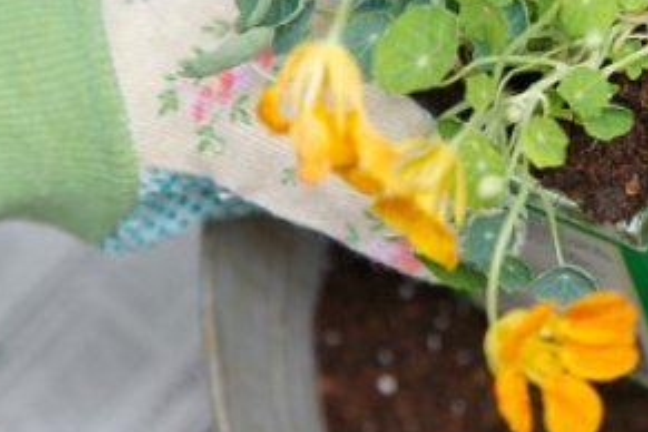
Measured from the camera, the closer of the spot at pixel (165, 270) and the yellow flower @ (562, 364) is the yellow flower @ (562, 364).
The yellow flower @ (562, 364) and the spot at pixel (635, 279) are 5 inches apart.
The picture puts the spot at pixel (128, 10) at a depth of 26 inches.
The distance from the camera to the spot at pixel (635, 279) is 26 inches.
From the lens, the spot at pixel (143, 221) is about 27 inches away.
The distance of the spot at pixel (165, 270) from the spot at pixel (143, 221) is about 7 inches.
